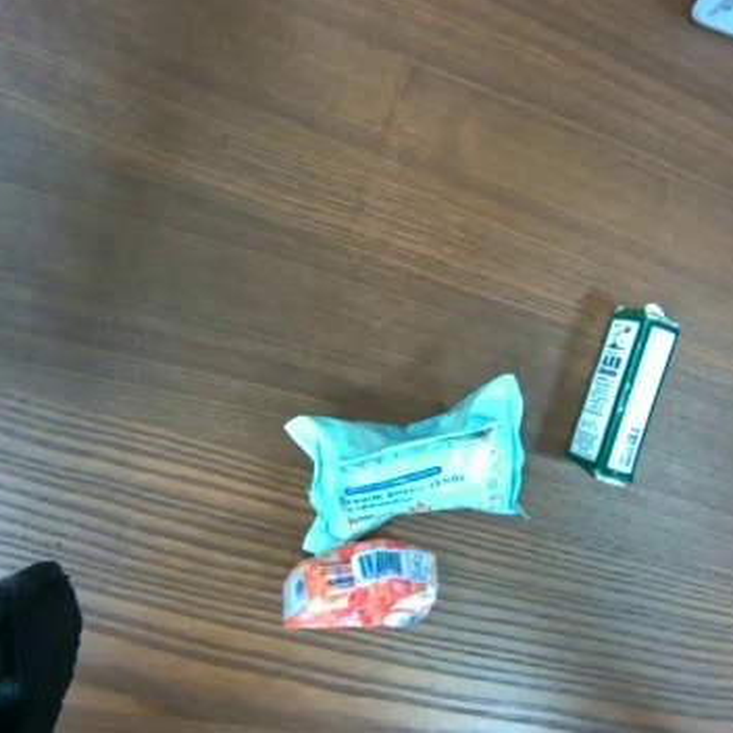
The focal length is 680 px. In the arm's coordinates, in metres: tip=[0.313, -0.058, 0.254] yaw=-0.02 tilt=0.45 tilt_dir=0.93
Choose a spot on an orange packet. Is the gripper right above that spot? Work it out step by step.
Orange packet: at (365, 586)
Spot straight below the gripper: (274, 375)
Offset right in the image ~ 0.039 m
Offset up in the image ~ -0.098 m
Image right, in the arm's axes = (cos(yaw), sin(yaw)) = (cos(-0.02), sin(-0.02)) = (1.000, -0.020)
Image up, in the arm's axes = (-sin(yaw), cos(yaw)) = (0.020, 1.000)
Move = offset right * image right + offset up * image up = 0.039 * (1.000, -0.020) + (-0.098) * (0.020, 1.000) = (0.037, -0.099) m
Target = tip + move = (0.313, -0.058) + (0.037, -0.099) = (0.350, -0.157) m
Distance to move = sqrt(0.037**2 + (-0.099)**2) = 0.106 m
Lined up (within 0.02 m)? 0.106 >= 0.02, so no
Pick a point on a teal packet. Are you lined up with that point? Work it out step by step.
Teal packet: at (440, 463)
Spot straight below the gripper: (274, 375)
Offset right in the image ~ 0.077 m
Offset up in the image ~ -0.039 m
Image right, in the arm's axes = (cos(yaw), sin(yaw)) = (cos(-0.02), sin(-0.02)) = (1.000, -0.020)
Image up, in the arm's axes = (-sin(yaw), cos(yaw)) = (0.020, 1.000)
Move = offset right * image right + offset up * image up = 0.077 * (1.000, -0.020) + (-0.039) * (0.020, 1.000) = (0.076, -0.041) m
Target = tip + move = (0.313, -0.058) + (0.076, -0.041) = (0.389, -0.099) m
Distance to move = sqrt(0.076**2 + (-0.041)**2) = 0.086 m
Lined up (within 0.02 m)? 0.086 >= 0.02, so no
